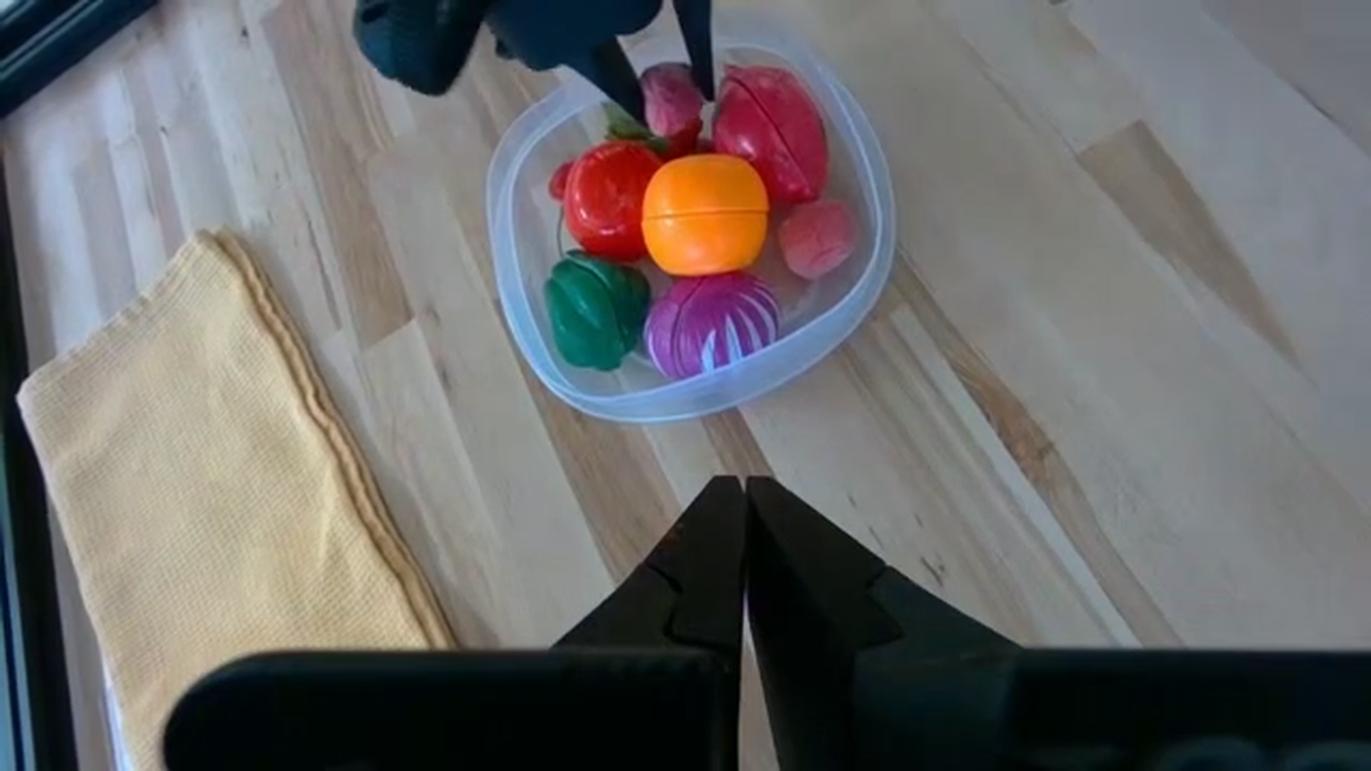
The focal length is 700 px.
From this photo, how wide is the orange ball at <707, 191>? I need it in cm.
4.9 centimetres.
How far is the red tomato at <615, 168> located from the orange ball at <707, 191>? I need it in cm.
5.0 centimetres.
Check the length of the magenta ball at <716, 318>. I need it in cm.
5.5 centimetres.
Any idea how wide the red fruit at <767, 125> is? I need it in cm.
4.7 centimetres.
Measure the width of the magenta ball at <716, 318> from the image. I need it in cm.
3.7 centimetres.
